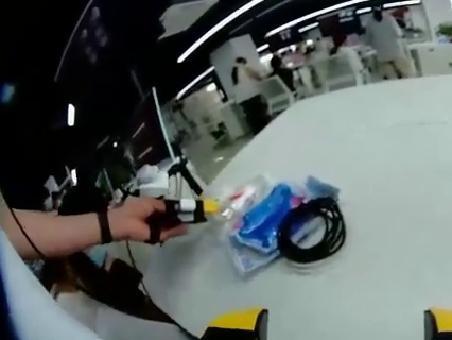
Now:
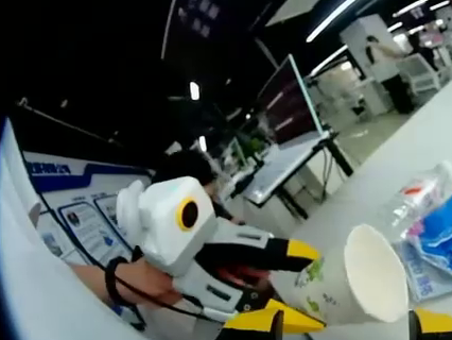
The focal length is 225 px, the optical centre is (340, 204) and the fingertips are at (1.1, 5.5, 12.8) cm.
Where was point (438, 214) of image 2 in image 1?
[255, 209]
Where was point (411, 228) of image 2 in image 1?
[234, 224]
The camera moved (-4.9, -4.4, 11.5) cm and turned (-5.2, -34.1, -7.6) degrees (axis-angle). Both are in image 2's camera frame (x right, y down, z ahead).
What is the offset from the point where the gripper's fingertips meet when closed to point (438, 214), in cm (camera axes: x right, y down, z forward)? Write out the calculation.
In image 1: (255, 209)
Lens distortion: too large to triangulate
Depth by eye: about 29.8 cm
Right of the camera: about 13.9 cm
Down from the camera: about 1.4 cm
Offset = (right, down, depth) - fingertips = (13.9, 1.4, 29.8) - (1.1, 5.5, 12.8) = (12.8, -4.1, 17.0) cm
Is that point where the fingertips would close? no
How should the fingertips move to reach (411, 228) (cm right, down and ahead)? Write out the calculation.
In image 1: (234, 224)
Lens distortion: too large to triangulate
Depth by eye: about 31.0 cm
Right of the camera: about 10.1 cm
Down from the camera: about 3.5 cm
Offset = (right, down, depth) - fingertips = (10.1, 3.5, 31.0) - (1.1, 5.5, 12.8) = (9.0, -2.0, 18.2) cm
Is that point where the fingertips would close? no
